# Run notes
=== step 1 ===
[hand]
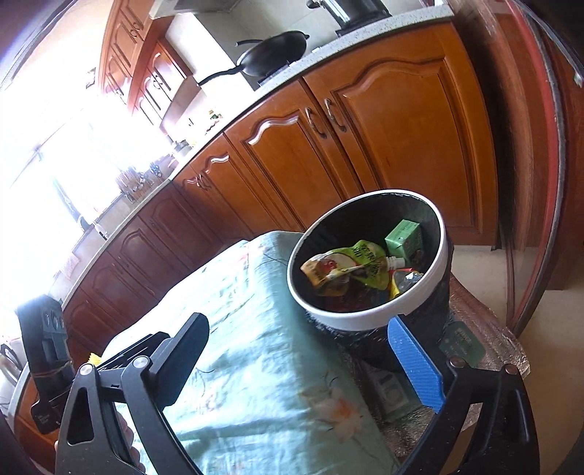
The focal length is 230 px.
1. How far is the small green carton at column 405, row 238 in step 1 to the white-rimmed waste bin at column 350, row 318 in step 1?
~147 mm
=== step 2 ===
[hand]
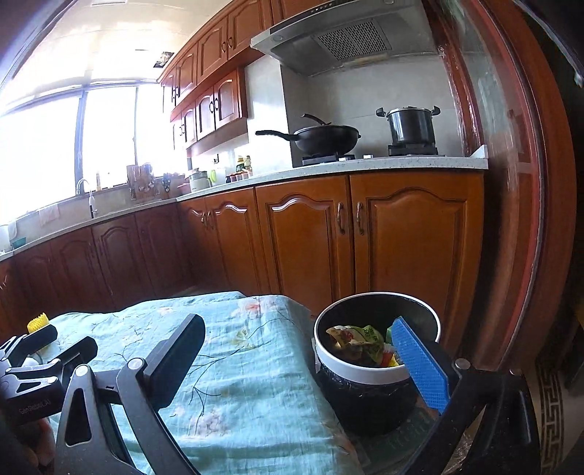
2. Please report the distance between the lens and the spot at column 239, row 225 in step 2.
~1106 mm
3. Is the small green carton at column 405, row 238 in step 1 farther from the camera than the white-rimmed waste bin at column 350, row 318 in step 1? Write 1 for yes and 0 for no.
1
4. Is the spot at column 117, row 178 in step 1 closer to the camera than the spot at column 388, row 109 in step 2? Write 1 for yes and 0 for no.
0
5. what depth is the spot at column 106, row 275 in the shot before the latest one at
~1131 mm
